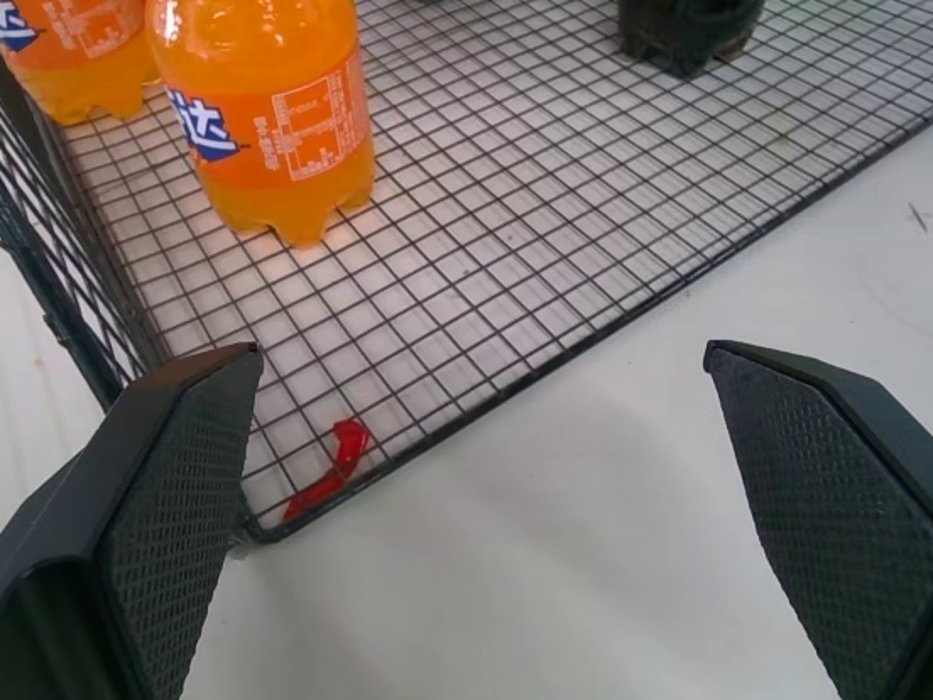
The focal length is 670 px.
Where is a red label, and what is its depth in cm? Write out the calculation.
Location: (252, 141)
Endpoints: (188, 139), (366, 107)
Span in pixels = √((366 - 188)² + (139 - 107)²) = 181 px
True span ≈ 5.7 cm
Depth = focal length · true span / span in pixels = 670 · 5.7 / 181 = 21.1 cm
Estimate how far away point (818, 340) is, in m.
0.20
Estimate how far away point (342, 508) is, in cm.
17.9
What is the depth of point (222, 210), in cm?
23.2
